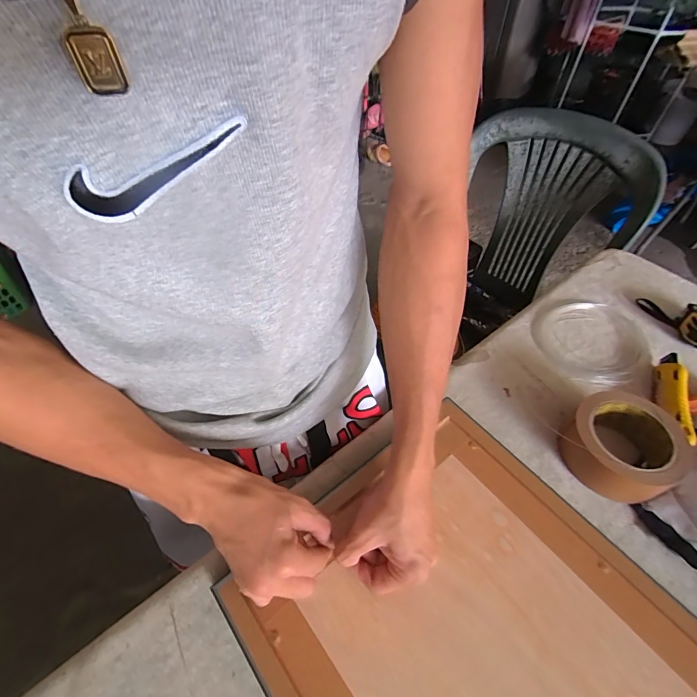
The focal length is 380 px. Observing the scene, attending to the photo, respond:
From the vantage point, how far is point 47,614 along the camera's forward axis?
0.970 meters

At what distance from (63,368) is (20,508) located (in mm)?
1201

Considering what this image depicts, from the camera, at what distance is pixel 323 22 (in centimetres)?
14.5

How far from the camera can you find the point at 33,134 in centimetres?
13.7

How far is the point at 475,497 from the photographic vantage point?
38.6 cm

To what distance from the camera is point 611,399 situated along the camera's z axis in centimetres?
42.8

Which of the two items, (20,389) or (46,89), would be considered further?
(20,389)

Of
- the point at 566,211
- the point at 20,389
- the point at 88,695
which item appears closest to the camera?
the point at 20,389

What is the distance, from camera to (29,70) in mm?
125

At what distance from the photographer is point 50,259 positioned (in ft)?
0.661

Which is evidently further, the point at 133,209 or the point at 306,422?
the point at 306,422

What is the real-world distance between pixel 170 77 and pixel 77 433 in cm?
24.4

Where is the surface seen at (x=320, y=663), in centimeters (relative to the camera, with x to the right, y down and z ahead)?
(-2.2, 25.2, 30.6)

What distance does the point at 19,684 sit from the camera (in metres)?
0.882

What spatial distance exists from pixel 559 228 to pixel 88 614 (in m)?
1.566

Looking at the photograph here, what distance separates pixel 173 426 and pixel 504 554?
0.323 m

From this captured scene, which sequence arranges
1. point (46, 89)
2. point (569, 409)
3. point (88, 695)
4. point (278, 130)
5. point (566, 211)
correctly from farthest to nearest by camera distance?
point (566, 211)
point (569, 409)
point (88, 695)
point (278, 130)
point (46, 89)

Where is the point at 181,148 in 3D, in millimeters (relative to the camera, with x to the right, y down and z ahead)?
(-69, -83, 158)

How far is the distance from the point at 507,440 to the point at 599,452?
9.1cm

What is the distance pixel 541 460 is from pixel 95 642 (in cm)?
46.6

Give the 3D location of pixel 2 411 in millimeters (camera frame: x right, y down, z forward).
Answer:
(-235, 43, 260)

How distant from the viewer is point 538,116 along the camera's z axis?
2.931ft

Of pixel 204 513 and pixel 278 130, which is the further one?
pixel 204 513
